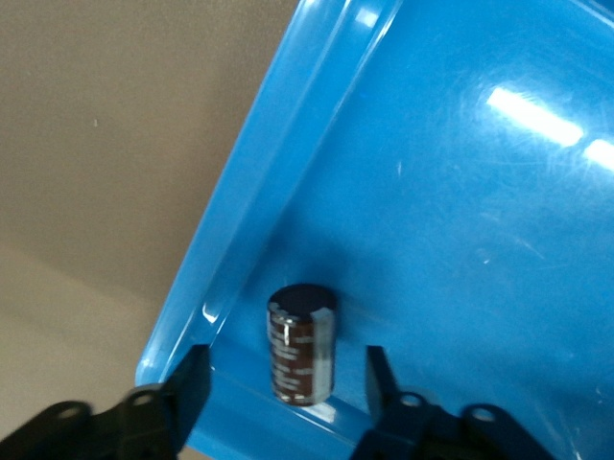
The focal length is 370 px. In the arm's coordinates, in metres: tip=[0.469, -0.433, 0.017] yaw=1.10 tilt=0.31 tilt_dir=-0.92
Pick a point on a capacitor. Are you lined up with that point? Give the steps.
Capacitor: pixel (301, 345)
Where the gripper would land: (286, 374)
Error right in the picture ≈ 0.010 m
Error up in the picture ≈ 0.025 m
Picture right, in the arm's axes = (cos(yaw), sin(yaw)) = (cos(1.10), sin(1.10)) = (0.454, 0.891)
Picture up, in the arm's axes = (-sin(yaw), cos(yaw)) = (-0.891, 0.454)
Move = error right · picture right + error up · picture up = 0.010 · (0.454, 0.891) + 0.025 · (-0.891, 0.454) = (-0.018, 0.020) m
Target = tip + move = (0.469, -0.433) + (-0.018, 0.020) = (0.451, -0.413) m
Distance to move = √((-0.018)² + 0.020²) = 0.027 m
Lined up (within 0.02 m)? 0.027 ≥ 0.02, so no
